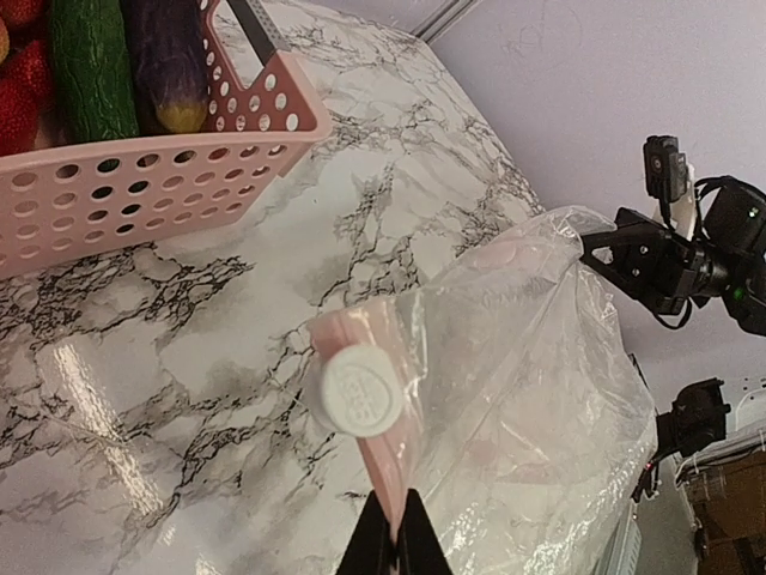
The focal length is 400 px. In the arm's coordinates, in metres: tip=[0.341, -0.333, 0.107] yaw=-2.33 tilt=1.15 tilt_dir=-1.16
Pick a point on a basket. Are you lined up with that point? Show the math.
Basket: pixel (84, 200)
Spot straight below the gripper: (249, 507)
Gap right in the picture ≈ -0.102 m
Gap up in the picture ≈ 0.085 m
Picture right, in the arm's axes = (cos(yaw), sin(yaw)) = (cos(-2.33), sin(-2.33)) = (-0.688, -0.725)
Picture up, in the arm's axes = (-sin(yaw), cos(yaw)) = (0.725, -0.688)
Move = gap right × picture right + gap up × picture up = -0.102 × (-0.688, -0.725) + 0.085 × (0.725, -0.688) = (0.132, 0.015) m
New position = tip + move = (0.341, -0.333) + (0.132, 0.015) = (0.473, -0.318) m
Distance to move = √(0.132² + 0.015²) = 0.133 m
Lined up (within 0.02 m)? 0.133 ≥ 0.02, so no
